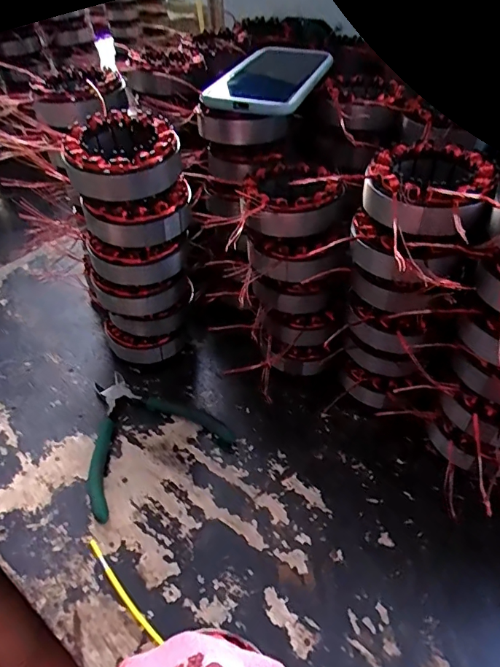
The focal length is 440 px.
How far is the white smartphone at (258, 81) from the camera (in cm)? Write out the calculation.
Edge pixels: (199, 100), (333, 58)
Real span across the line of sight ≈ 13.3 cm
Apparent span = sqrt((333 - 199)^2 + (100 - 58)^2) = 140 px
Depth = focal length * real span / apparent span = 440 * 13.3 / 140 = 41.8 cm
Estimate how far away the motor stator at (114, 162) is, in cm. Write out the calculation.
Edge pixels: (61, 156), (180, 156)
Real span across the line of sight ≈ 9.5 cm
Apparent span = 180 - 61 = 119 px
Depth = focal length * real span / apparent span = 440 * 9.5 / 119 = 35.1 cm
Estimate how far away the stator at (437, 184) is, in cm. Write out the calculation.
Edge pixels: (362, 189), (495, 189)
Real span across the line of sight ≈ 9.5 cm
Apparent span = 495 - 362 = 133 px
Depth = focal length * real span / apparent span = 440 * 9.5 / 133 = 31.4 cm
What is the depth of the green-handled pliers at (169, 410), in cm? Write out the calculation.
Edge pixels: (91, 512), (229, 429)
Real span across the line of sight ≈ 15.2 cm
Apparent span = sqrt((229 - 91)^2 + (512 - 429)^2) = 161 px
Depth = focal length * real span / apparent span = 440 * 15.2 / 161 = 41.5 cm
